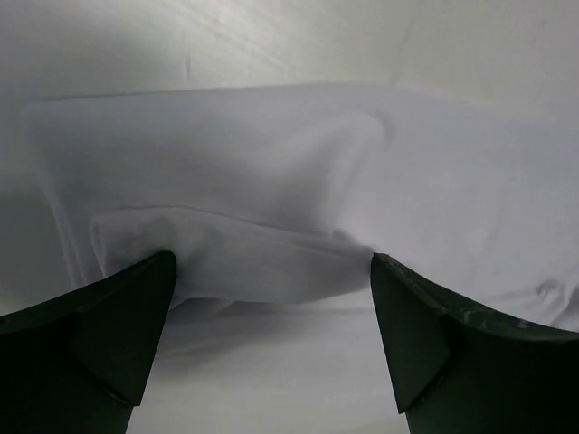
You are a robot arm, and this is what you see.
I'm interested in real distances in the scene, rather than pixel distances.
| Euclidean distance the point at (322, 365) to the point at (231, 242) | 0.116 meters. |
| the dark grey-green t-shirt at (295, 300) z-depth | No dark grey-green t-shirt visible. |
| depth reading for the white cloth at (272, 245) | 0.160 meters. |
